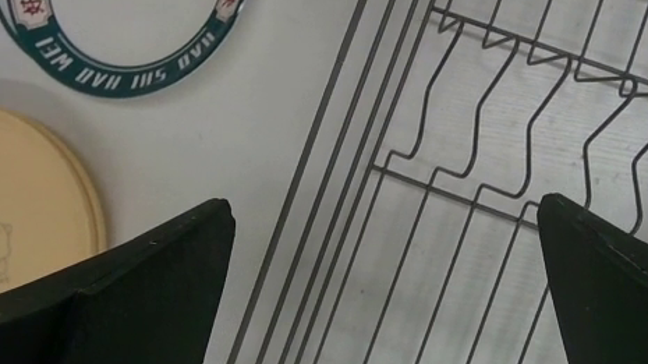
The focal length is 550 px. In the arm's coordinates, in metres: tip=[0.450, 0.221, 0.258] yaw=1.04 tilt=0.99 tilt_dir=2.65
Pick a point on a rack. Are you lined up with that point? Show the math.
Rack: at (598, 20)
Where the gripper would land, going straight down: (419, 202)
Gap right in the image ≈ 0.122 m
Gap up in the image ≈ 0.119 m
Image right, in the arm's axes = (cos(yaw), sin(yaw)) = (cos(1.04), sin(1.04)) = (0.506, 0.862)
Image up, in the arm's axes = (-sin(yaw), cos(yaw)) = (-0.862, 0.506)
Move = gap right × image right + gap up × image up = 0.122 × (0.506, 0.862) + 0.119 × (-0.862, 0.506) = (-0.041, 0.165) m
New position = tip + move = (0.450, 0.221) + (-0.041, 0.165) = (0.409, 0.386) m
Length of the move = √((-0.041)² + 0.165²) = 0.170 m
Lined up (within 0.02 m)? 0.170 ≥ 0.02, so no
